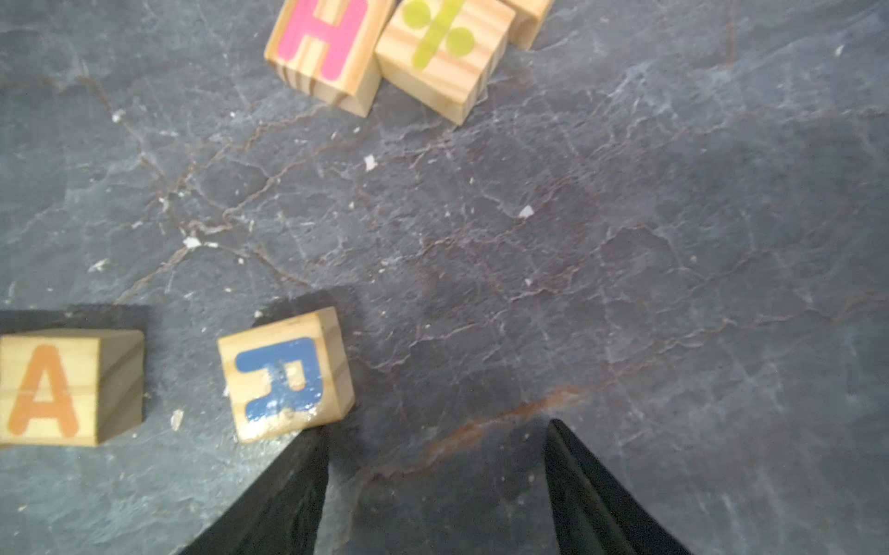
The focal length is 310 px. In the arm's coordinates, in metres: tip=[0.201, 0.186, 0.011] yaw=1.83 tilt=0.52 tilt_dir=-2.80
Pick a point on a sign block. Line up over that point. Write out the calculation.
Sign block: at (72, 380)
Spot straight below the gripper: (439, 438)
Offset right in the image ≈ -0.105 m
Offset up in the image ≈ 0.020 m
Image right, in the arm's axes = (cos(yaw), sin(yaw)) = (cos(1.83), sin(1.83)) = (-0.256, 0.967)
Image up, in the arm's axes = (-sin(yaw), cos(yaw)) = (-0.967, -0.256)
Move = offset right × image right + offset up × image up = -0.105 × (-0.256, 0.967) + 0.020 × (-0.967, -0.256) = (0.008, -0.107) m
Target = tip + move = (0.201, 0.186) + (0.008, -0.107) = (0.209, 0.079) m
Distance to move = √(0.008² + (-0.107)²) = 0.107 m
Lined up before moving (within 0.02 m)? 0.107 ≥ 0.02, so no
